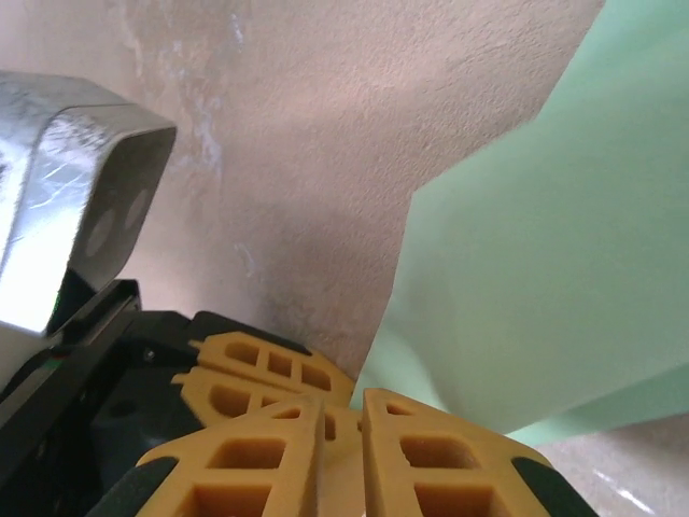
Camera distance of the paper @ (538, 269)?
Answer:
It's 0.090 m away.
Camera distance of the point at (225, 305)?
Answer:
It's 0.178 m away.
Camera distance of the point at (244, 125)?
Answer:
It's 0.146 m away.
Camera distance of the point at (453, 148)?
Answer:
It's 0.099 m away.
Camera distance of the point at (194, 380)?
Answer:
It's 0.107 m away.
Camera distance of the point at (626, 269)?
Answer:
It's 0.080 m away.
